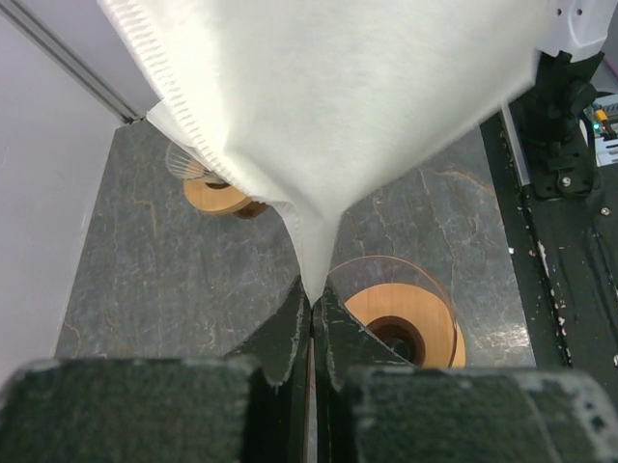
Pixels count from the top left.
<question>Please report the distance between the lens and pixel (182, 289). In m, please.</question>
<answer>0.646 m</answer>
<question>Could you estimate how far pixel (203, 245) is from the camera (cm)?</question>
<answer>67.0 cm</answer>
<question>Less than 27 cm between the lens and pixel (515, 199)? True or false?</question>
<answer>false</answer>
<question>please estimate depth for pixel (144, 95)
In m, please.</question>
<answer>0.899 m</answer>
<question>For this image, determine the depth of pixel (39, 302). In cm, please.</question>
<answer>68.3 cm</answer>
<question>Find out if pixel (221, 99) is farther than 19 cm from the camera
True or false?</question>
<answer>false</answer>
